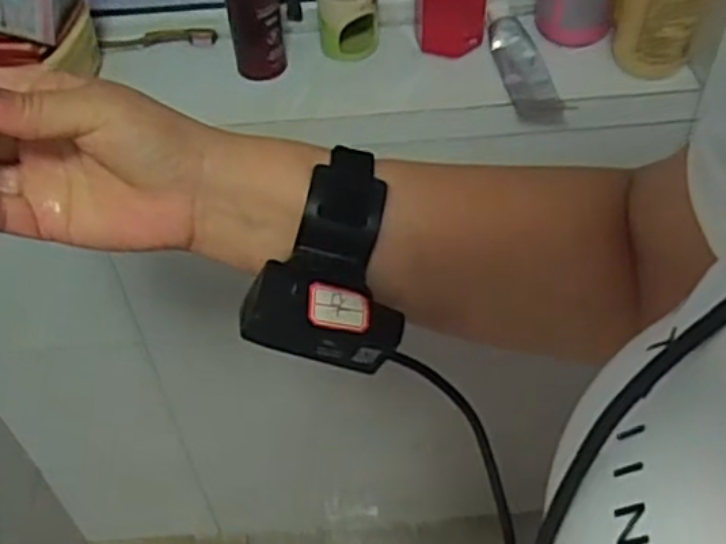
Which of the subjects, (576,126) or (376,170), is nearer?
(376,170)

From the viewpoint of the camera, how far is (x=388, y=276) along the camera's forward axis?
376 millimetres

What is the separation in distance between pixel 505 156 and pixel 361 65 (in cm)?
16.9

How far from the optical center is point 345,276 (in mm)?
372

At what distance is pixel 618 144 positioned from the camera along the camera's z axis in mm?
781

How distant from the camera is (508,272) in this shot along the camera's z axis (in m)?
0.378

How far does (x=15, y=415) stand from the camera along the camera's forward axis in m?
1.072

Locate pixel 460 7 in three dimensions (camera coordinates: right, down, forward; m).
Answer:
(0.094, -0.257, 0.762)

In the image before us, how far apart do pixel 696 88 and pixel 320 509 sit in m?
0.953

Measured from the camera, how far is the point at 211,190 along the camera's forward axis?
362mm

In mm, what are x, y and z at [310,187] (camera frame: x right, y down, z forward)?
(-25, -40, 370)

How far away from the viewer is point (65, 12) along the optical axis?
72.1 centimetres

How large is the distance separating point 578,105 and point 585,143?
0.163 ft

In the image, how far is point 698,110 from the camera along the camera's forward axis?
29.61 inches

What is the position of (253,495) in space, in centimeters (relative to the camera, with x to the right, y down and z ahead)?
(-18.1, 36.3, 134.5)

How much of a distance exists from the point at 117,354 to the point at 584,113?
24.43 inches

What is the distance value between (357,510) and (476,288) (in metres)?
1.114

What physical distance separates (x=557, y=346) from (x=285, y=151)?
159 mm

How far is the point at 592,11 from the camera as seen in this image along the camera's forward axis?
752 mm
